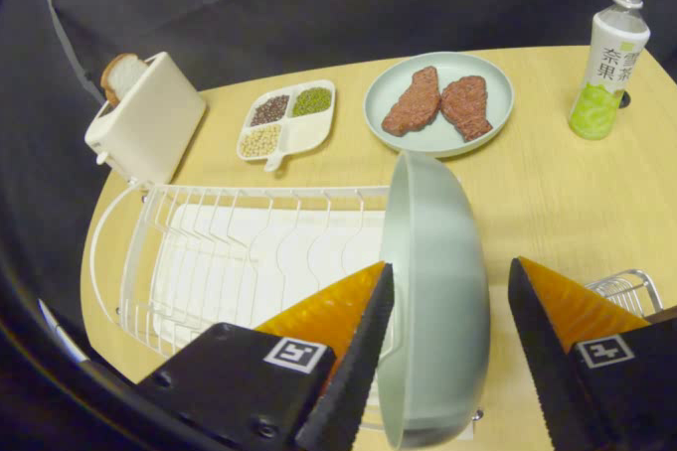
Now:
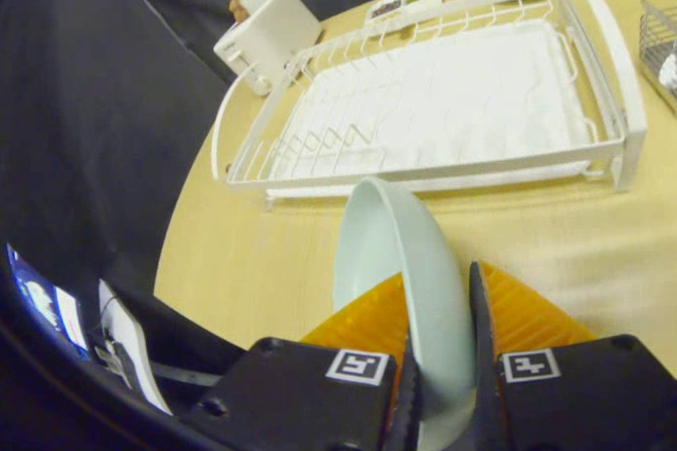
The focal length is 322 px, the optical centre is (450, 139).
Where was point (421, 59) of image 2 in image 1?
[280, 234]
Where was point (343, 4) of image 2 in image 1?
[236, 73]
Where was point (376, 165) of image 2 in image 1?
hidden
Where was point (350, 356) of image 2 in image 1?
on the gripper
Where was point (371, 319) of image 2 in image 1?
on the gripper
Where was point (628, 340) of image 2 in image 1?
on the gripper
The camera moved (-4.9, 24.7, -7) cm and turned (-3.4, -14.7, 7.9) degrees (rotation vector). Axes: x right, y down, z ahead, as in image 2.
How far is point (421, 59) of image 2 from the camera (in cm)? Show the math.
Match in image 1: (280, 234)
Lens distortion: too large to triangulate
Depth ~ 42.3 cm
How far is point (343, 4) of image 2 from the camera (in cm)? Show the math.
Match in image 1: (236, 73)
Lens distortion: too large to triangulate
Depth ~ 76.3 cm
